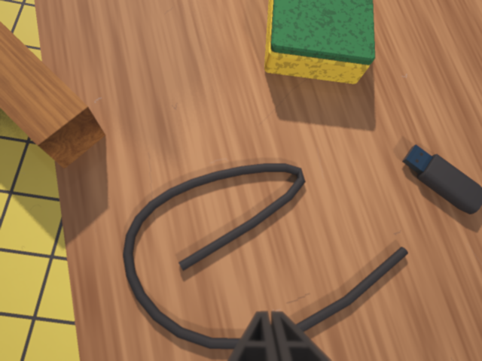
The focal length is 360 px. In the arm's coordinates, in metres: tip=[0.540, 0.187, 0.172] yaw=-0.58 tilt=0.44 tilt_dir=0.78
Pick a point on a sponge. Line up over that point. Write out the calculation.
Sponge: at (320, 38)
Going straight down, the gripper lands at: (241, 312)
Gap right in the picture ≈ 0.039 m
Gap up in the picture ≈ 0.141 m
Picture right, in the arm's axes = (cos(yaw), sin(yaw)) = (cos(-0.58), sin(-0.58)) = (0.836, -0.548)
Picture up, in the arm's axes = (-sin(yaw), cos(yaw)) = (0.548, 0.836)
Move = gap right × picture right + gap up × picture up = 0.039 × (0.836, -0.548) + 0.141 × (0.548, 0.836) = (0.110, 0.097) m
New position = tip + move = (0.540, 0.187) + (0.110, 0.097) = (0.650, 0.284) m
Length of the move = √(0.110² + 0.097²) = 0.147 m
Already lined up (within 0.02 m)? 0.147 ≥ 0.02, so no
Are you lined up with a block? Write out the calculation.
Block: at (44, 104)
Going straight down, the gripper lands at: (241, 312)
Gap right in the picture ≈ -0.093 m
Gap up in the picture ≈ 0.090 m
Picture right, in the arm's axes = (cos(yaw), sin(yaw)) = (cos(-0.58), sin(-0.58)) = (0.836, -0.548)
Picture up, in the arm's axes = (-sin(yaw), cos(yaw)) = (0.548, 0.836)
Move = gap right × picture right + gap up × picture up = -0.093 × (0.836, -0.548) + 0.090 × (0.548, 0.836) = (-0.028, 0.126) m
New position = tip + move = (0.540, 0.187) + (-0.028, 0.126) = (0.512, 0.313) m
Length of the move = √((-0.028)² + 0.126²) = 0.129 m
Lined up (within 0.02 m)? 0.129 ≥ 0.02, so no
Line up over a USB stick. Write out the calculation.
USB stick: at (445, 180)
Going straight down, the gripper lands at: (241, 312)
Gap right in the picture ≈ 0.111 m
Gap up in the picture ≈ 0.069 m
Picture right, in the arm's axes = (cos(yaw), sin(yaw)) = (cos(-0.58), sin(-0.58)) = (0.836, -0.548)
Picture up, in the arm's axes = (-sin(yaw), cos(yaw)) = (0.548, 0.836)
Move = gap right × picture right + gap up × picture up = 0.111 × (0.836, -0.548) + 0.069 × (0.548, 0.836) = (0.131, -0.003) m
New position = tip + move = (0.540, 0.187) + (0.131, -0.003) = (0.671, 0.184) m
Length of the move = √(0.131² + (-0.003)²) = 0.131 m
Already lined up (within 0.02 m)? 0.131 ≥ 0.02, so no
